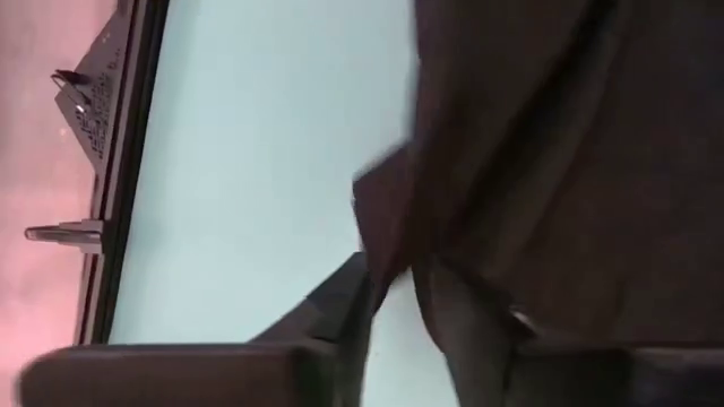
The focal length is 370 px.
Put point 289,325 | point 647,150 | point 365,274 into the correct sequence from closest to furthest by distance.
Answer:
point 289,325, point 365,274, point 647,150

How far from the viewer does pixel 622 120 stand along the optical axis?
16.0 centimetres

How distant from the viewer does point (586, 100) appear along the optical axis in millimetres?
161

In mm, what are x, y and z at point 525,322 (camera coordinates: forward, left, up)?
(65, -29, -21)

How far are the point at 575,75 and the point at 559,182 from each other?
0.048m

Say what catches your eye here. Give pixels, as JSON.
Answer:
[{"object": "towel", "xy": [379, 231]}]

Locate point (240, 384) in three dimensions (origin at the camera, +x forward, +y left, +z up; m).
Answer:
(0.036, 0.013, -0.018)

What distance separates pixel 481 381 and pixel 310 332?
3.5cm

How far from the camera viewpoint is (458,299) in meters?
0.079

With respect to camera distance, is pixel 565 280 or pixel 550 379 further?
pixel 565 280

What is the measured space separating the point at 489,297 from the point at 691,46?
160mm

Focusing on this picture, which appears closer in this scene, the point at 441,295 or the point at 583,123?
the point at 441,295

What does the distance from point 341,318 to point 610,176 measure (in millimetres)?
152

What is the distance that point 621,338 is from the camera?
164mm

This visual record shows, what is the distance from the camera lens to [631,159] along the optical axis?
16.0 centimetres

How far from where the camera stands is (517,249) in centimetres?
17.0

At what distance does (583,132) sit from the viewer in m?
0.163

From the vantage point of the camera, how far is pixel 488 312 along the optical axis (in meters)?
0.069
